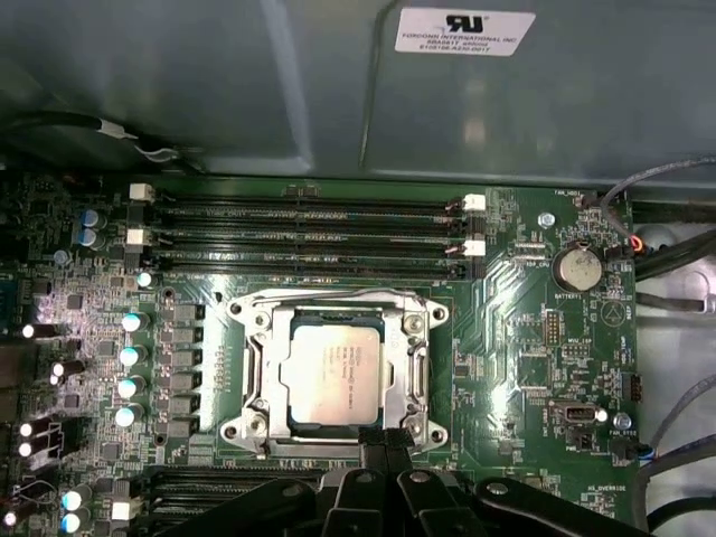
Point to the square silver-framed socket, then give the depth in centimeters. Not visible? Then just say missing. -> (332,375), 20cm
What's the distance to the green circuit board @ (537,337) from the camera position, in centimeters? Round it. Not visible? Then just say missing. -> About 21cm
